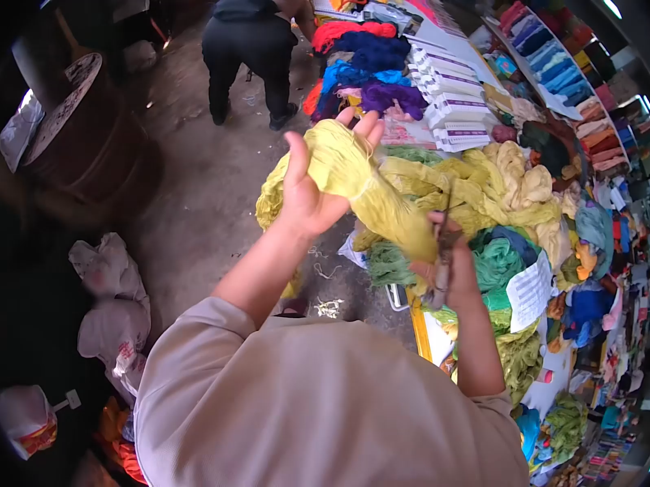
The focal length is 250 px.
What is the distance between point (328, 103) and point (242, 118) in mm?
932

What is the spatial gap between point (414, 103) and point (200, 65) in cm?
196.8

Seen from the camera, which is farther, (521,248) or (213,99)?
(213,99)

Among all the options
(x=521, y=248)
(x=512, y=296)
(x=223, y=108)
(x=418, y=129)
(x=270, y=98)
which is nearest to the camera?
(x=512, y=296)

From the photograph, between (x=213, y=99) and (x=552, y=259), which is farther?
(x=213, y=99)

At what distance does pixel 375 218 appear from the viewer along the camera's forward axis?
31.2cm

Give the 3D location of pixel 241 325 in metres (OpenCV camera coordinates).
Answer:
(-0.107, 0.104, 0.295)

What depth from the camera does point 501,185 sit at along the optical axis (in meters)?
0.788

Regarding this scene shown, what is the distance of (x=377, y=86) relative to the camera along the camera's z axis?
32.15 inches

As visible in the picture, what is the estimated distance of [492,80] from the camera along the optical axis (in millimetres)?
1090

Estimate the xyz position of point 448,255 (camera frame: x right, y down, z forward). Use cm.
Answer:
(15.5, 1.5, 28.8)

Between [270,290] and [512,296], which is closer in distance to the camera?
[270,290]

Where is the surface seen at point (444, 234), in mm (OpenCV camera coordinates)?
(147, -11, 283)

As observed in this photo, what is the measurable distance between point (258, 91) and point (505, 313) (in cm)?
193.1

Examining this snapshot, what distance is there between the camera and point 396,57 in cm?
81.5

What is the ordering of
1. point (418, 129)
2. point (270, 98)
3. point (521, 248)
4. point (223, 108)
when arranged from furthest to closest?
point (223, 108)
point (270, 98)
point (418, 129)
point (521, 248)

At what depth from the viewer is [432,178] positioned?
741 mm

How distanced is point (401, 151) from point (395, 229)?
619mm

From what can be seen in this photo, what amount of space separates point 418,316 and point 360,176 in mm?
626

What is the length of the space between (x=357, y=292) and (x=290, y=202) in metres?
1.223

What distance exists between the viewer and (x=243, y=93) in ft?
5.167

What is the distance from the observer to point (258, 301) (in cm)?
32.2

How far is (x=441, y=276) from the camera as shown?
0.935 ft
